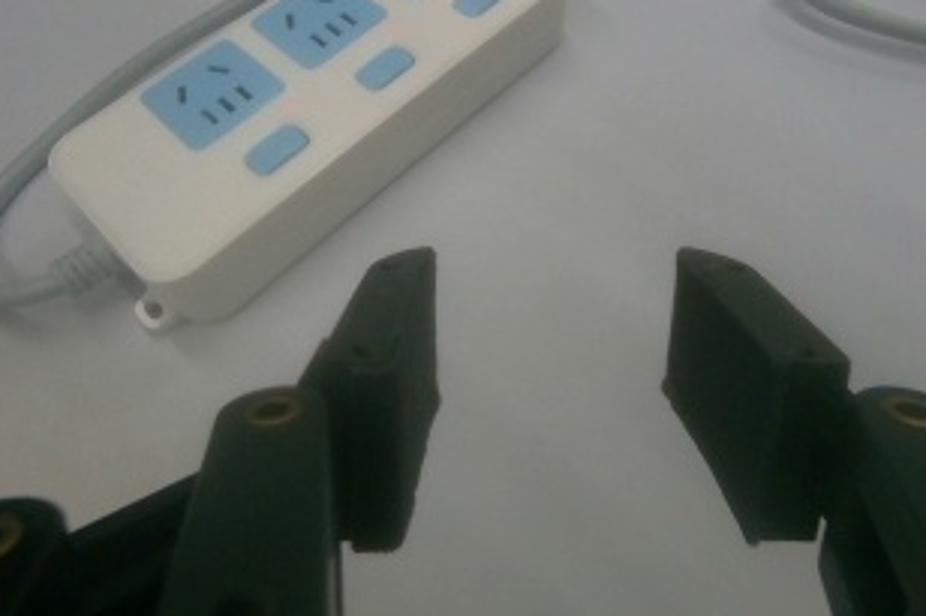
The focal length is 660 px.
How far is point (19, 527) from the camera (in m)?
0.057
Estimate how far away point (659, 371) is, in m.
0.182
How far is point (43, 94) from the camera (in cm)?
24.1
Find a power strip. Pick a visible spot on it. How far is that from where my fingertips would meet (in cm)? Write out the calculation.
Where the fingertips would meet: at (549, 293), depth: about 11.2 cm
Power strip: at (317, 121), depth: about 19.3 cm
Ahead = object depth - fingertip depth = 19.3 - 11.2 = 8.1 cm
Right of the fingertips: about -6.2 cm
Down from the fingertips: about -4.6 cm
Distance = sqrt(ahead^2 + right^2 + down^2) = sqrt(8.1^2 + (-6.2)^2 + (-4.6)^2) = 11.2 cm
